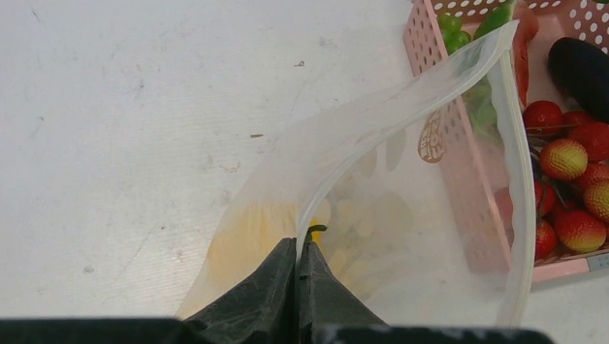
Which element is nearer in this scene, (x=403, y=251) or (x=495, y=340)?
(x=495, y=340)

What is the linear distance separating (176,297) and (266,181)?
0.129 m

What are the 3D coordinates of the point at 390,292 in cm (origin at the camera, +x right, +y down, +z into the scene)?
(7.8, 10.9, 37.3)

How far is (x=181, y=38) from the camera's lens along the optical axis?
0.445 meters

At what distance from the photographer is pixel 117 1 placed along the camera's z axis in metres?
0.452

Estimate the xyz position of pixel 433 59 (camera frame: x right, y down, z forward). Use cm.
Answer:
(11.9, -10.3, 38.9)

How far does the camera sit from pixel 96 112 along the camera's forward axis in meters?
0.411

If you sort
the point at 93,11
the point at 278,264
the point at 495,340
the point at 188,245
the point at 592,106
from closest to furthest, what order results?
the point at 495,340 < the point at 278,264 < the point at 188,245 < the point at 592,106 < the point at 93,11

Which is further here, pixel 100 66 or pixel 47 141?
pixel 100 66

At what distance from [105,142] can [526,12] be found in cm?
44.4

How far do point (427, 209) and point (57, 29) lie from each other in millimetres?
411

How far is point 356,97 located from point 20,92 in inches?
12.88

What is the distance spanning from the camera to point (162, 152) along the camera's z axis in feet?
1.327

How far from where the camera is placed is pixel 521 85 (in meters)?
0.400

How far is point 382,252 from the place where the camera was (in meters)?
0.384

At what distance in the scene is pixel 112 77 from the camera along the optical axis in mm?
425

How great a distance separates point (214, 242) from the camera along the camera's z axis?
0.378 meters
